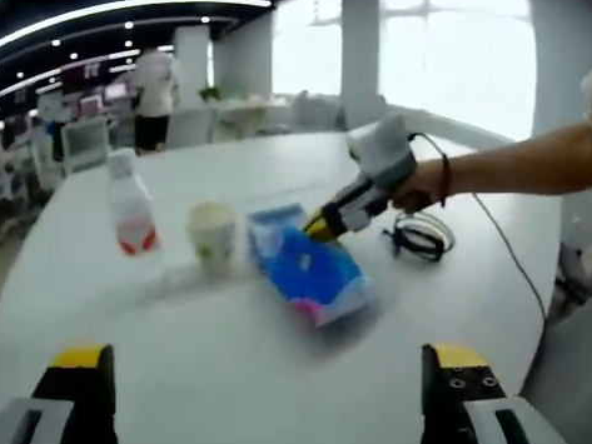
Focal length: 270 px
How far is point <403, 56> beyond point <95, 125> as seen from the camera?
The gap is 0.73 metres.
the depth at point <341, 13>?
2.62 metres.
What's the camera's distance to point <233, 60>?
Estimated at 5.18 metres.
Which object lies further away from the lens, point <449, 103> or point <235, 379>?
Point <449, 103> is further away.
